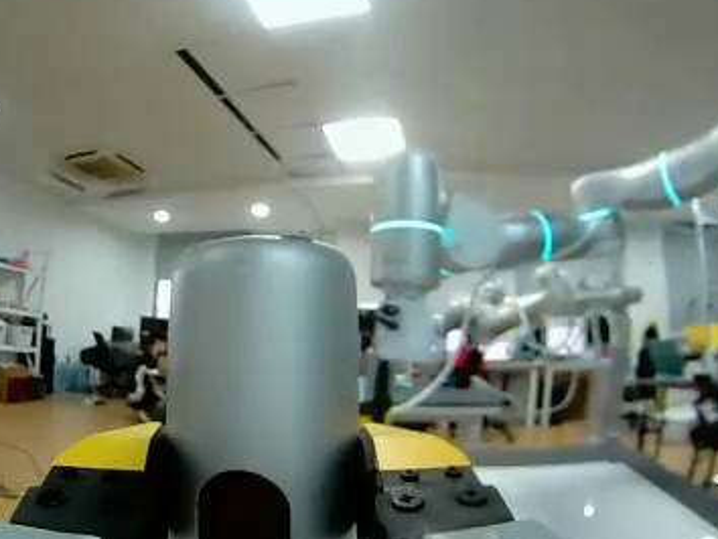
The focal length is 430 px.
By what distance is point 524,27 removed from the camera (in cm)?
210.3

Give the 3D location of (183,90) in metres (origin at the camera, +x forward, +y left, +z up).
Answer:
(2.655, 1.198, 1.274)

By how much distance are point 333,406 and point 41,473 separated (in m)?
2.753

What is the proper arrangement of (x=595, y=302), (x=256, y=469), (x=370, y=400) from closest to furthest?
1. (x=256, y=469)
2. (x=370, y=400)
3. (x=595, y=302)

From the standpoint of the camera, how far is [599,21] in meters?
1.937

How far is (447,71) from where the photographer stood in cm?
259.2

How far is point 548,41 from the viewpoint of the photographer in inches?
86.39

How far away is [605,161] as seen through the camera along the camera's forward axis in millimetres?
3686

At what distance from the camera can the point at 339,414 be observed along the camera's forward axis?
92mm

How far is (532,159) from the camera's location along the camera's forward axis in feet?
12.340

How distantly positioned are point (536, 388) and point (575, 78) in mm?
3341

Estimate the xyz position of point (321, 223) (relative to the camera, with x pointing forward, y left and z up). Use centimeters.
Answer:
(553.1, 48.1, 58.9)

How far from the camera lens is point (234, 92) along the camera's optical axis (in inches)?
107.85

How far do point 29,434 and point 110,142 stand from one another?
2647 mm

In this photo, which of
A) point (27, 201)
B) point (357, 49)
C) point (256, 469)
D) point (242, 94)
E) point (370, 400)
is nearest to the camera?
point (256, 469)

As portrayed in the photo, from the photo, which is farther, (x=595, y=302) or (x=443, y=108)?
(x=443, y=108)

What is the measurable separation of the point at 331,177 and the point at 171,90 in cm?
195.2

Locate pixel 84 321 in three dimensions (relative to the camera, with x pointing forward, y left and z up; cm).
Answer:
(463.6, 344.4, -71.8)

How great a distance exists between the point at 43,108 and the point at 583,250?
143.38 inches

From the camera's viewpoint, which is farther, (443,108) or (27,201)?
(27,201)

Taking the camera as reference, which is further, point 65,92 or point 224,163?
point 224,163

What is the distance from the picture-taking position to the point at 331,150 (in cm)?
371.1

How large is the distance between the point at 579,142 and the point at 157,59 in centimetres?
347.2
